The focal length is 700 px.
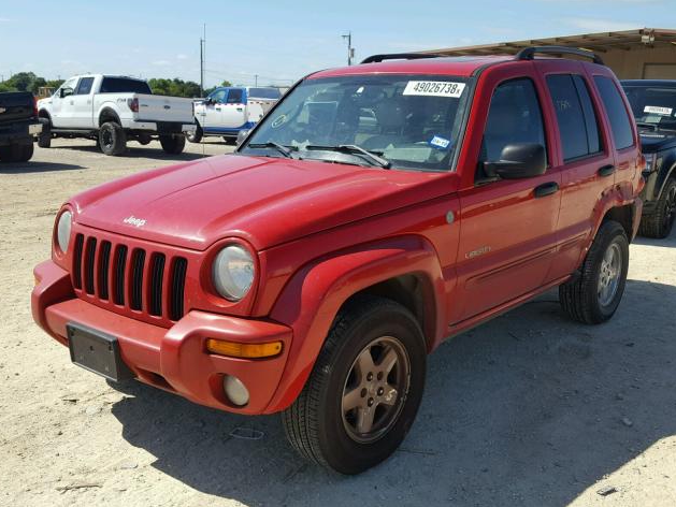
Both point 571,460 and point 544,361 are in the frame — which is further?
point 544,361

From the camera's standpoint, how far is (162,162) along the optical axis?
16140 mm

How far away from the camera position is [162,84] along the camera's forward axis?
209 feet

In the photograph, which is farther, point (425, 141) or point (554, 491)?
point (425, 141)

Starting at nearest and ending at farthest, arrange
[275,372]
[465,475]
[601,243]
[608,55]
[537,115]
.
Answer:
[275,372] < [465,475] < [537,115] < [601,243] < [608,55]

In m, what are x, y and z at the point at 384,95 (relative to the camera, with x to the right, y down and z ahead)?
(0.27, -0.93, 4.07)

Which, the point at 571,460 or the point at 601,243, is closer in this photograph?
the point at 571,460

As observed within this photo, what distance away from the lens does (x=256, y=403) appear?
9.06 ft

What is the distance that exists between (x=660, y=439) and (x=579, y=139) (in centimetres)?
202

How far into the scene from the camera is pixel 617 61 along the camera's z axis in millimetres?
22221

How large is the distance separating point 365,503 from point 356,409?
41cm

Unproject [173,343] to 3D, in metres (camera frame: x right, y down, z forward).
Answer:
(-0.65, 0.35, 2.74)

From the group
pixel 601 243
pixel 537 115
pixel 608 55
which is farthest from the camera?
pixel 608 55

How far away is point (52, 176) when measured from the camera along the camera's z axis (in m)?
13.3

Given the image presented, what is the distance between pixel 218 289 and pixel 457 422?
1.62 m

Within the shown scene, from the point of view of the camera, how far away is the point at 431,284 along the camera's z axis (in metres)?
3.37

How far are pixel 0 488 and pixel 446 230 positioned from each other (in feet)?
7.76

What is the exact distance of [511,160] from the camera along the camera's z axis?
3620 millimetres

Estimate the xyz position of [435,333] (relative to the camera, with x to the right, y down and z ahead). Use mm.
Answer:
(495, 405, 3530)

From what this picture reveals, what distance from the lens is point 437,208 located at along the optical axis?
3.42 metres

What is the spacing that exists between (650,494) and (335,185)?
6.57 feet

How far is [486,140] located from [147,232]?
1.88 meters

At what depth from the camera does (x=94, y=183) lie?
1242 centimetres
